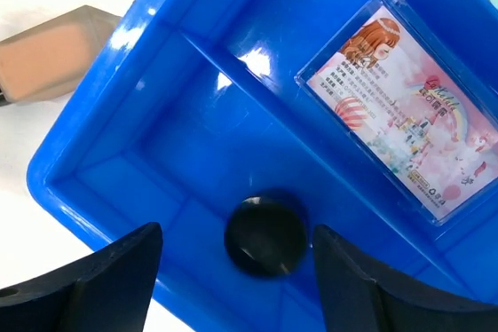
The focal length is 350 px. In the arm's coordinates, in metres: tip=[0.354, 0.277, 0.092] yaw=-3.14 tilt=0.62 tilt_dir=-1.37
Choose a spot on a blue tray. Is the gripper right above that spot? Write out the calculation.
Blue tray: pixel (189, 118)
Going straight down, the gripper lands at: (247, 207)
Error right in the picture ≈ -0.040 m
Error up in the picture ≈ 0.042 m
Picture right, in the arm's axes = (cos(yaw), sin(yaw)) = (cos(-3.14), sin(-3.14)) = (-1.000, -0.002)
Picture up, in the arm's axes = (-sin(yaw), cos(yaw)) = (0.002, -1.000)
Move = error right × picture right + error up × picture up = -0.040 × (-1.000, -0.002) + 0.042 × (0.002, -1.000) = (0.040, -0.042) m
Target = tip + move = (0.354, 0.277) + (0.040, -0.042) = (0.394, 0.235) m
Length of the move = √(0.040² + (-0.042)²) = 0.058 m
Lined up (within 0.02 m)? 0.058 ≥ 0.02, so no
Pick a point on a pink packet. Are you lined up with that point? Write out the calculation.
Pink packet: pixel (384, 86)
Going straight down, the gripper lands at: (247, 207)
Error right in the picture ≈ 0.067 m
Error up in the picture ≈ 0.061 m
Picture right, in the arm's axes = (cos(yaw), sin(yaw)) = (cos(-3.14), sin(-3.14)) = (-1.000, -0.002)
Picture up, in the arm's axes = (-sin(yaw), cos(yaw)) = (0.002, -1.000)
Move = error right × picture right + error up × picture up = 0.067 × (-1.000, -0.002) + 0.061 × (0.002, -1.000) = (-0.067, -0.061) m
Target = tip + move = (0.354, 0.277) + (-0.067, -0.061) = (0.287, 0.216) m
Length of the move = √((-0.067)² + (-0.061)²) = 0.091 m
Lined up (within 0.02 m)? 0.091 ≥ 0.02, so no
